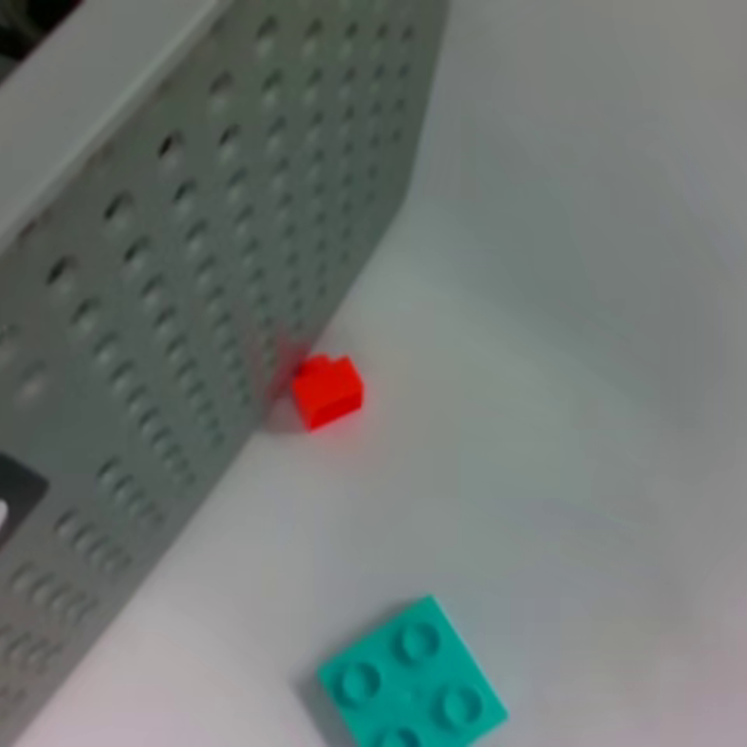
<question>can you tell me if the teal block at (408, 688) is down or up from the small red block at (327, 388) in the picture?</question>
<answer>down</answer>
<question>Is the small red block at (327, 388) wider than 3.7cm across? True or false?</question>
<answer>false</answer>
